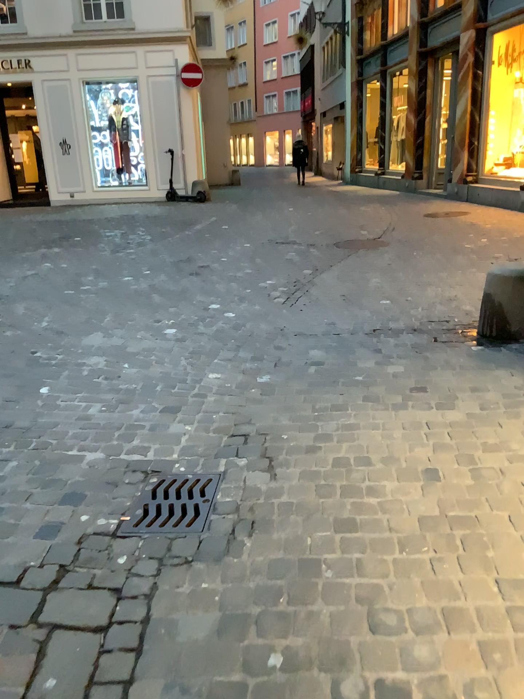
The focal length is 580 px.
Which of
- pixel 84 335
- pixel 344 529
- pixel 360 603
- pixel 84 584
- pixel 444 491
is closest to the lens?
pixel 360 603

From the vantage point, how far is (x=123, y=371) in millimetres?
3471

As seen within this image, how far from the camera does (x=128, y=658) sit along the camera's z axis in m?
1.53

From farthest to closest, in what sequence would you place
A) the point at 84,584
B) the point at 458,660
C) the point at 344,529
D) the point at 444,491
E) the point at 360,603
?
the point at 444,491
the point at 344,529
the point at 84,584
the point at 360,603
the point at 458,660

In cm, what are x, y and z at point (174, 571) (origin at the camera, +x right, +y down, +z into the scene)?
(-27, 73, 184)

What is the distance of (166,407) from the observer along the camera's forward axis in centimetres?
300

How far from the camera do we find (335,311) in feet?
14.7

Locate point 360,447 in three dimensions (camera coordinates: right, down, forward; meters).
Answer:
(0.42, 0.45, 2.46)

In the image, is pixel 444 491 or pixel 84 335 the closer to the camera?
pixel 444 491

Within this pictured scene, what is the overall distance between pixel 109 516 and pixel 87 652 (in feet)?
2.06

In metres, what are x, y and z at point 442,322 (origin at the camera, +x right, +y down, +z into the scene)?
(1.25, -0.14, 4.00)

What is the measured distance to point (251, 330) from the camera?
164 inches

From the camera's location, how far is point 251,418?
2840mm

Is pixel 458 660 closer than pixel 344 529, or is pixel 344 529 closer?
pixel 458 660

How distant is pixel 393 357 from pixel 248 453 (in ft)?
4.23

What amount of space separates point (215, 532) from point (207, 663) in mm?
544

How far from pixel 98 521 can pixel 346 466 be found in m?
0.98

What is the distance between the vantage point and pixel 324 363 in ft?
11.3

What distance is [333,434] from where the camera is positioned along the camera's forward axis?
260 cm

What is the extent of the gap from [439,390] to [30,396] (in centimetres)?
218

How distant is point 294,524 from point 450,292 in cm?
326

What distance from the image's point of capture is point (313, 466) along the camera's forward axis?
2354mm
